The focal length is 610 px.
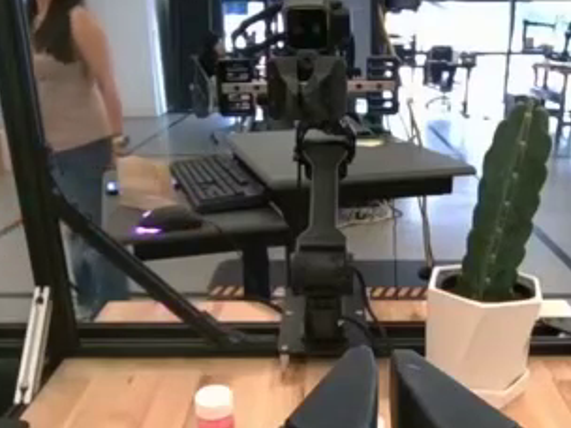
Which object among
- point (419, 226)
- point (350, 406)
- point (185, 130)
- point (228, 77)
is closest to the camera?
point (350, 406)

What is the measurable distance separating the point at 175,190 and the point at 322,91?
2.802ft

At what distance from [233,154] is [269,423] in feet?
3.371

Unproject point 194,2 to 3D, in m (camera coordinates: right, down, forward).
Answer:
(-0.799, -1.877, 5.696)

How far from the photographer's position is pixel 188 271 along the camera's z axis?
333.2cm

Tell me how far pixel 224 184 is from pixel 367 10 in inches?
18.92

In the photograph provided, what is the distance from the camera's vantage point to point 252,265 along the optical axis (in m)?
1.370

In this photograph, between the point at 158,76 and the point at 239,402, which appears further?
the point at 158,76

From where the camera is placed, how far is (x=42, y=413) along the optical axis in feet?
2.383

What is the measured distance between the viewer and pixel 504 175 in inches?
25.85

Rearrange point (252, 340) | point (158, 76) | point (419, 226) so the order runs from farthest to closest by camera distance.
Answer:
point (158, 76)
point (419, 226)
point (252, 340)

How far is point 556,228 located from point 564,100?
1671 millimetres

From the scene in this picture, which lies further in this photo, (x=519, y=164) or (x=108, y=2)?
(x=108, y=2)

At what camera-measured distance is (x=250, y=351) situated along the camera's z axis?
83.7 centimetres

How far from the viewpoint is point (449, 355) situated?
0.700m

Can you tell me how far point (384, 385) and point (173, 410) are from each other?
262 millimetres

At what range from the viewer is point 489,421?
72 mm

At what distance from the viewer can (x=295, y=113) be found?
0.572 metres

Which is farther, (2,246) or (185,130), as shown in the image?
(185,130)

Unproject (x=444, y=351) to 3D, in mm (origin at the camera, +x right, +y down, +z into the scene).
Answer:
(191, 166, 706)

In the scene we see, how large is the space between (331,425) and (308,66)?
56.1cm

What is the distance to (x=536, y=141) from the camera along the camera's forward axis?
64.8 centimetres

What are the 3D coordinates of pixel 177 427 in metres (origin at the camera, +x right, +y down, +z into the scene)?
(-0.123, 0.246, 0.689)
